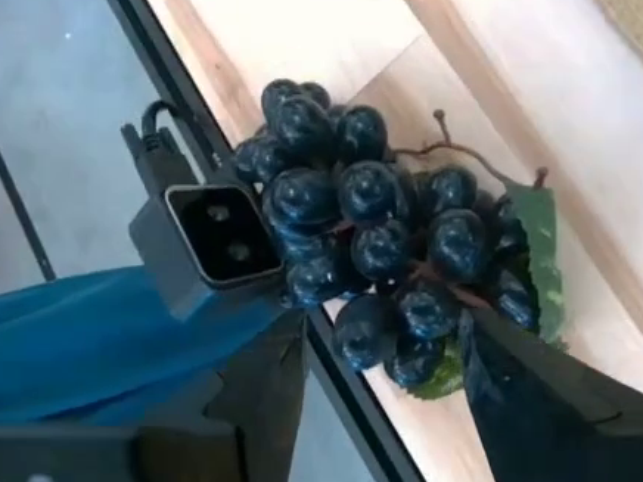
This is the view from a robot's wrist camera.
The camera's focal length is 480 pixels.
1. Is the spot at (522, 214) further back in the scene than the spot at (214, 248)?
no
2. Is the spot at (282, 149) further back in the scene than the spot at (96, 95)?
no
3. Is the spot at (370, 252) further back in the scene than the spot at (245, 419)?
yes
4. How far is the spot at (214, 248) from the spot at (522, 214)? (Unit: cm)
10.8
